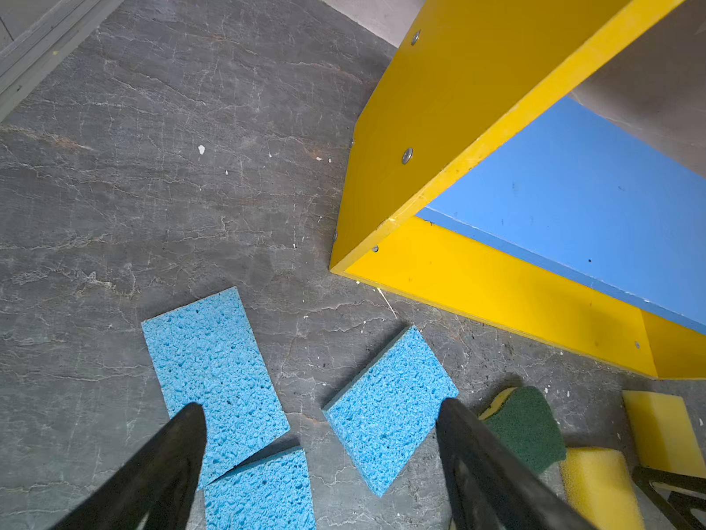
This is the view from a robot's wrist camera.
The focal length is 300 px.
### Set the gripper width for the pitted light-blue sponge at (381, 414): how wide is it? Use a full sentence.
The span of the pitted light-blue sponge at (381, 414) from edge to edge is 8.0 cm.

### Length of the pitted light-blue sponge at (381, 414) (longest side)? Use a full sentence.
In the real world, the longest dimension of the pitted light-blue sponge at (381, 414) is about 12.0 cm.

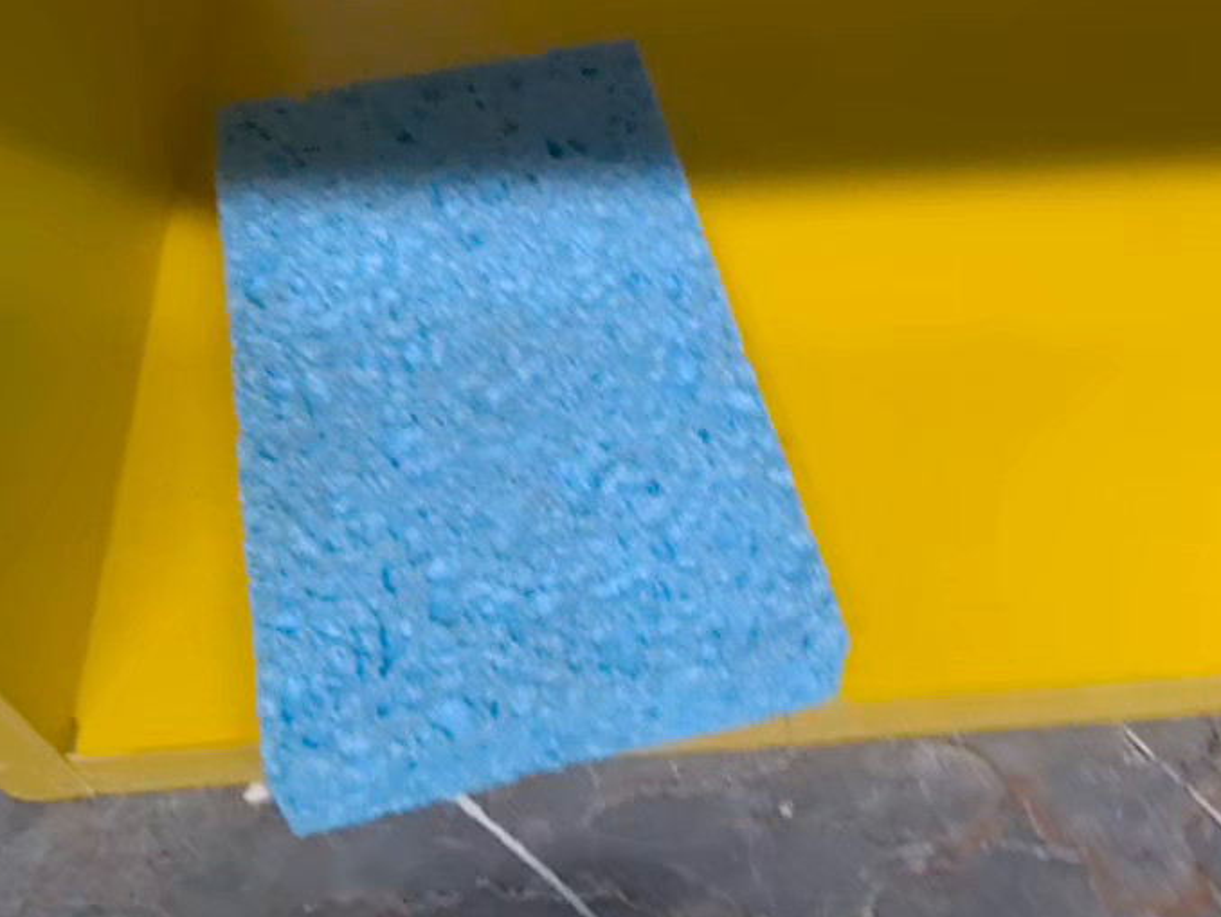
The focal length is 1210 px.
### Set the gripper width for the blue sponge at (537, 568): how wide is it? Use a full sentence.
The span of the blue sponge at (537, 568) from edge to edge is 7.5 cm.

